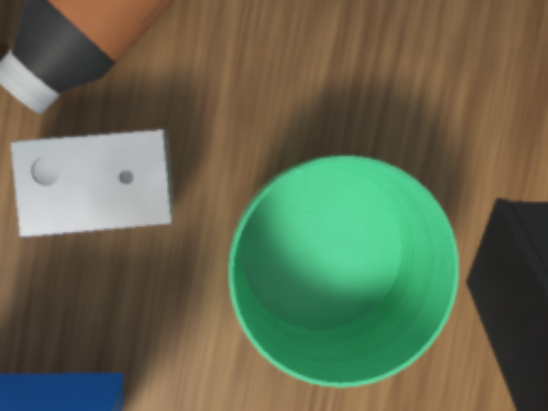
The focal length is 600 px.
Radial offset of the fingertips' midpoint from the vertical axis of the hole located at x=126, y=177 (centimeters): 4.0
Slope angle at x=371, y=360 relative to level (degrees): 85
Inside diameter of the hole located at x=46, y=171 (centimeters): 1.3
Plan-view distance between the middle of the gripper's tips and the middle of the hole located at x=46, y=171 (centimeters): 7.6
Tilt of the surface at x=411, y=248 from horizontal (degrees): 78
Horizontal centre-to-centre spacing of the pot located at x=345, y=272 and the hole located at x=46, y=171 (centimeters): 14.2
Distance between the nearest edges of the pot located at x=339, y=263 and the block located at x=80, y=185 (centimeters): 2.9
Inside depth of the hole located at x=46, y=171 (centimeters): 0.4
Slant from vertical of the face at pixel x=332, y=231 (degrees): 90
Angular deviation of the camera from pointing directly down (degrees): 10
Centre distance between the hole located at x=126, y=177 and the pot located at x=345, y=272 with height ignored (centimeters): 10.8
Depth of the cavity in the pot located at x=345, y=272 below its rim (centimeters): 5.3
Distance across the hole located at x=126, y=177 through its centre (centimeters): 0.7
